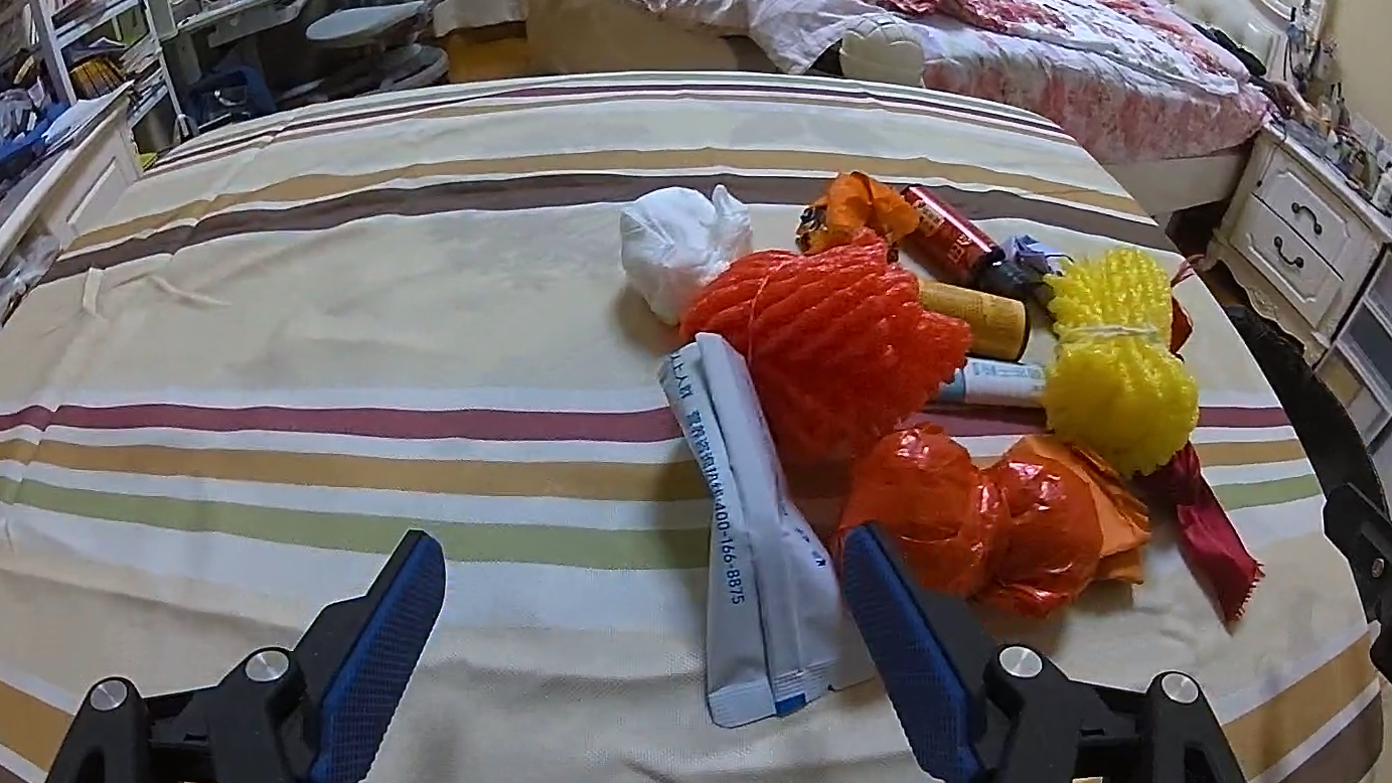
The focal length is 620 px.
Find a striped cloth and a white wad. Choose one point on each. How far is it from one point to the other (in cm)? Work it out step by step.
Striped cloth: at (312, 347), depth ≈ 21.7 cm
White wad: at (679, 252), depth ≈ 19.9 cm
Gap in the image plane ≈ 14.4 cm
Depth gap = 21.7 − 19.9 = 1.8 cm
Distance = √(gap in the image plane² + depth gap²) = √(14.4² + 1.8²) = 14.5 cm
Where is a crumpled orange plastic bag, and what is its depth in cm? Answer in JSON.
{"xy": [966, 518], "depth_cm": 12.4}
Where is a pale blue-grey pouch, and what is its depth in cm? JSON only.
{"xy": [755, 559], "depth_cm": 13.2}
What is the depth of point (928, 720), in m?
0.07
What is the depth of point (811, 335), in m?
0.15
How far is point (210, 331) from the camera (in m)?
0.23
